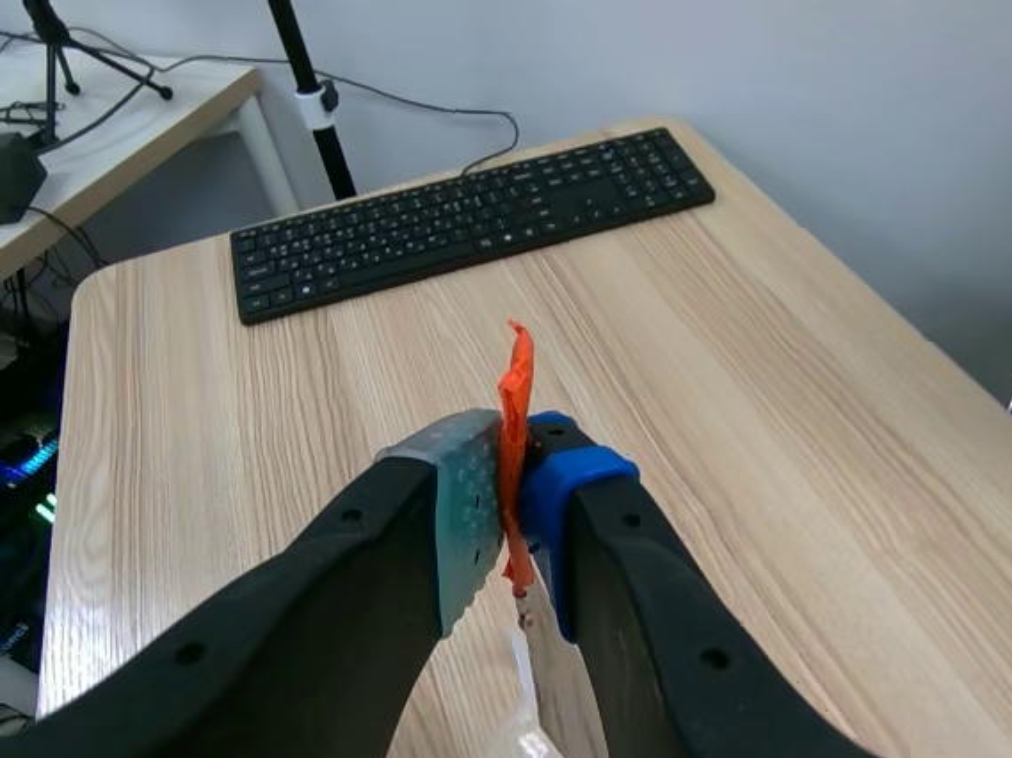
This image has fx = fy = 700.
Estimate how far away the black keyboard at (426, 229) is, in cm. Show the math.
True span ≈ 41.9 cm
Edge pixels: (236, 280), (690, 160)
Span in pixels = √((690 - 236)² + (280 - 160)²) = 470 px
Depth = focal length · true span / span in pixels = 700 · 41.9 / 470 = 62.4 cm
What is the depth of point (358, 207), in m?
0.630
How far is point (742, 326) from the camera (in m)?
0.534
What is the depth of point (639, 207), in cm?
62.1
